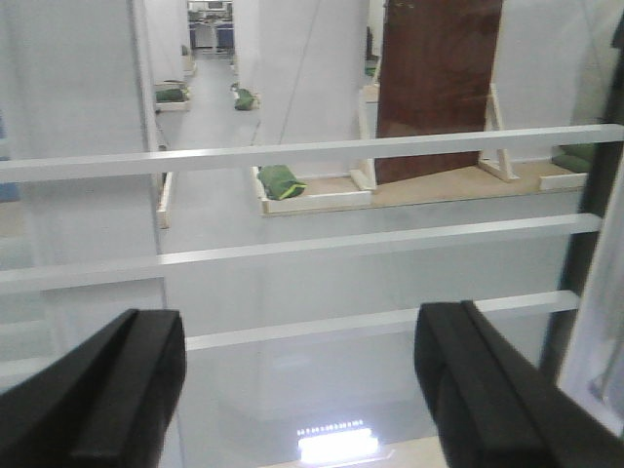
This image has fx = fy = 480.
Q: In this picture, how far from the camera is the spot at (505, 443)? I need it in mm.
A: about 72 mm
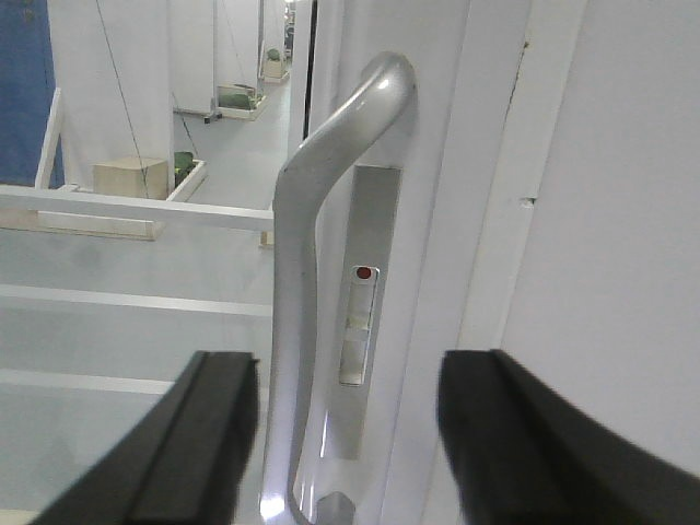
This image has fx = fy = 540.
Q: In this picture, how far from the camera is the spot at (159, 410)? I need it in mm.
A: about 89 mm
